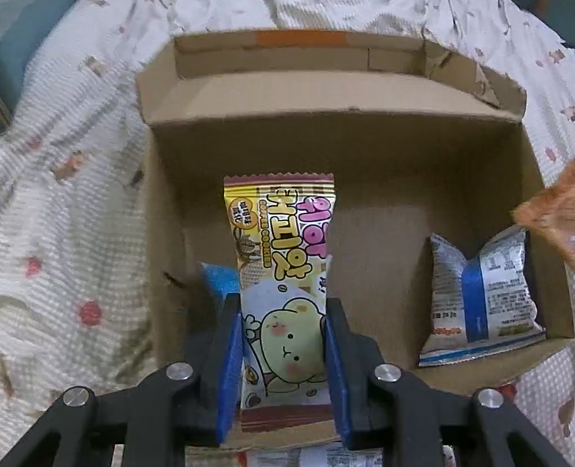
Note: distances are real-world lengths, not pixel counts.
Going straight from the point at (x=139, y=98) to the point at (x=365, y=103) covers 14 centimeters.
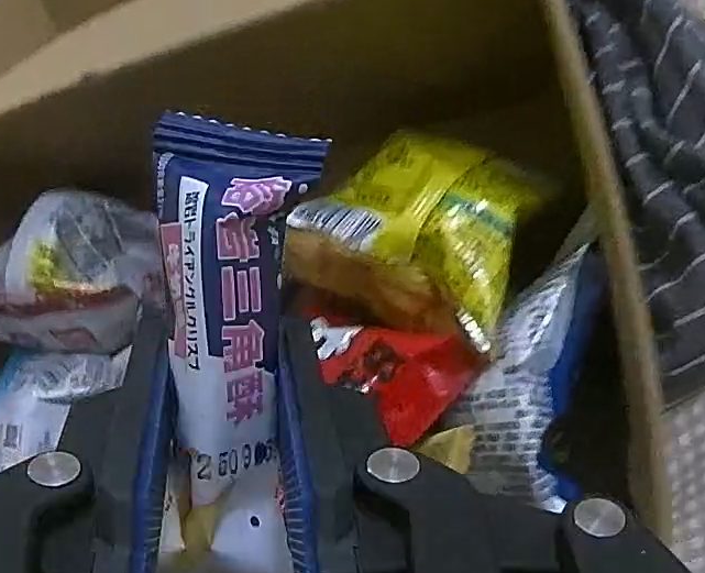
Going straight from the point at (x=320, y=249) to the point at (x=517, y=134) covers 11 centimeters.
